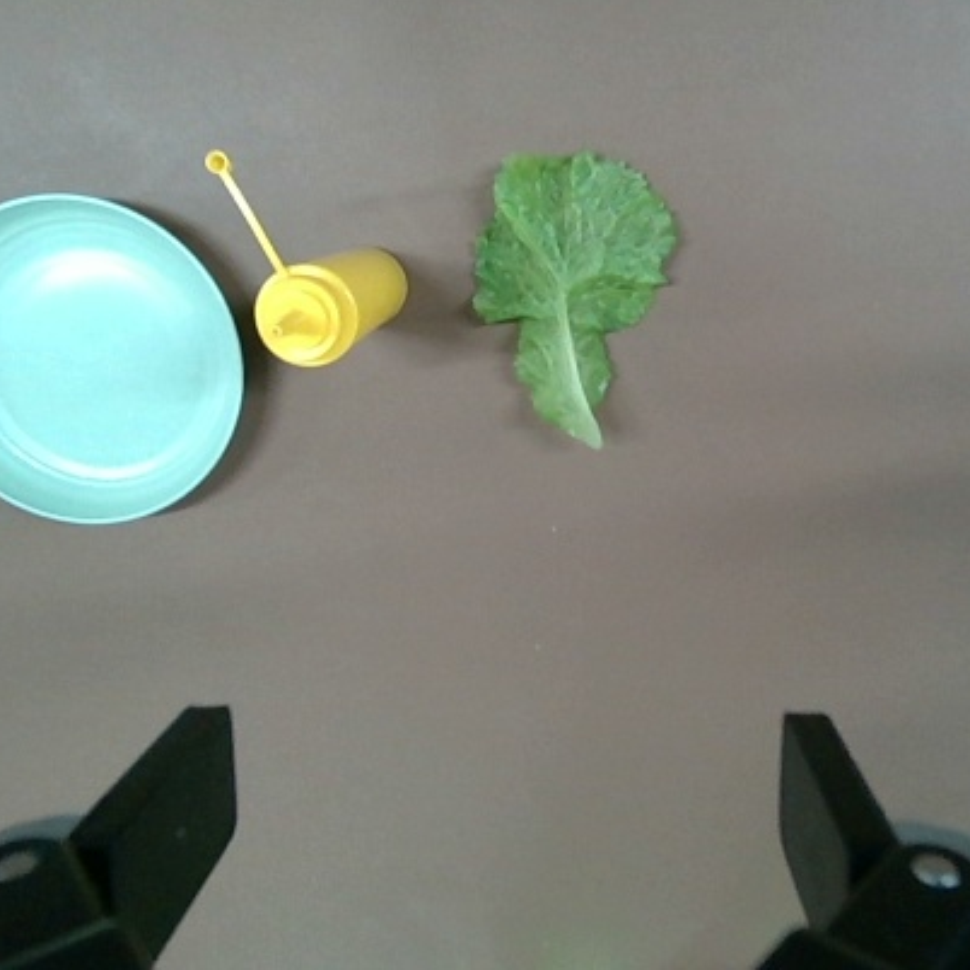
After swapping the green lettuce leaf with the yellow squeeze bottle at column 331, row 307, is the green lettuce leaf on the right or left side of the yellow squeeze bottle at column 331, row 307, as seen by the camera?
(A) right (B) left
B
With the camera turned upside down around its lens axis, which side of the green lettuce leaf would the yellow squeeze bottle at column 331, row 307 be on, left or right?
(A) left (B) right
B
